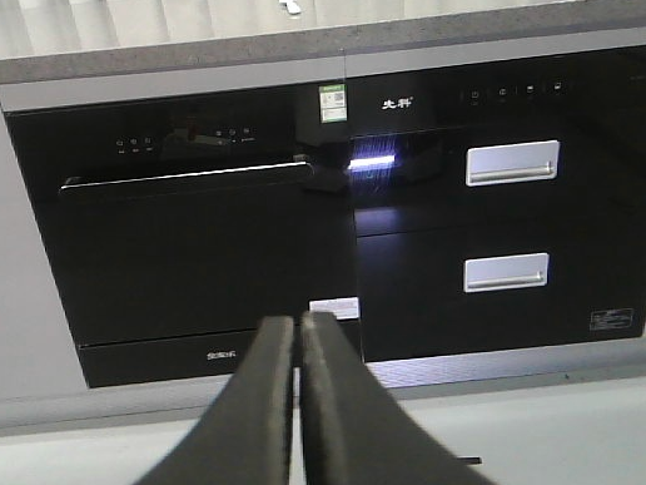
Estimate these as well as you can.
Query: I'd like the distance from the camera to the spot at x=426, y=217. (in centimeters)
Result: Roughly 119 cm
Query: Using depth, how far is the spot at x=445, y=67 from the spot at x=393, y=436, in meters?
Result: Roughly 1.03 m
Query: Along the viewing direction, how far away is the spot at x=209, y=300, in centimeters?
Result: Roughly 124 cm
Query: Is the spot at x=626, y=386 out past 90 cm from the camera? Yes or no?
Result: Yes
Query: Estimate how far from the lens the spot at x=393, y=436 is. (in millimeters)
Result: Roughly 79 mm
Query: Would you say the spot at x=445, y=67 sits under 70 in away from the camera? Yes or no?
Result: Yes
